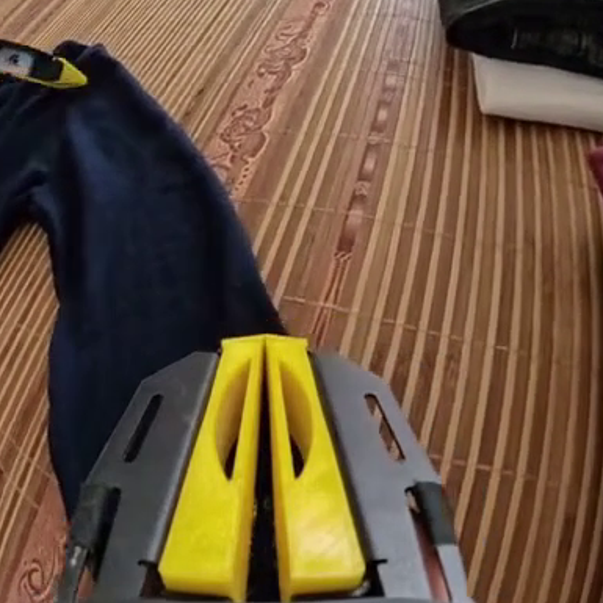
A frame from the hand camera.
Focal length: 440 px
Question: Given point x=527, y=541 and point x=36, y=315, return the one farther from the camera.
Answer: Probably point x=36, y=315.

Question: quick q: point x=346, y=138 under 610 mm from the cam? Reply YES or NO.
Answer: YES.

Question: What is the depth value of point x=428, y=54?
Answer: I'd estimate 337 mm.

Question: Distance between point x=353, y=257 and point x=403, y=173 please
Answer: Approximately 74 mm.

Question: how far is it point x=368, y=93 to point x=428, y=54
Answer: The distance is about 77 mm.

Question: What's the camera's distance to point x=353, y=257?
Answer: Looks like 254 mm.

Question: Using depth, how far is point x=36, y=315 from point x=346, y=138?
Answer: Straight line: 287 mm.

